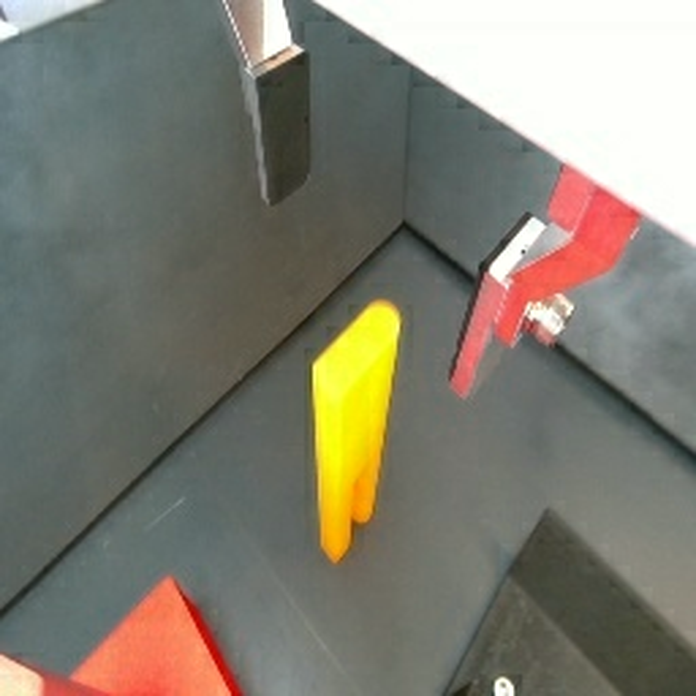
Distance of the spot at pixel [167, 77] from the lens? 29.0 centimeters
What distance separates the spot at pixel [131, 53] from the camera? 27.8 centimeters
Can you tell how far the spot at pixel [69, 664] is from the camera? 24.3 centimeters
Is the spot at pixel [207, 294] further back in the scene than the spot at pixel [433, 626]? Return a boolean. true
